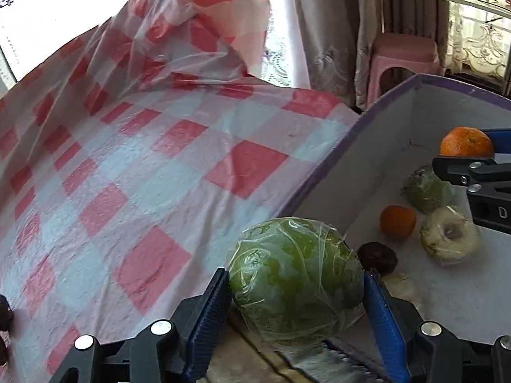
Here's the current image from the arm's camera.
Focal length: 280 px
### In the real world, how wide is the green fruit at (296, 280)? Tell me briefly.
Around 2.1 inches across.

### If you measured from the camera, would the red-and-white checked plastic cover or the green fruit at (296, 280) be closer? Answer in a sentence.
That would be the green fruit.

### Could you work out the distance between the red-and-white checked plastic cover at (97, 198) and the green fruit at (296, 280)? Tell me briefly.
Somewhere around 10.3 inches.

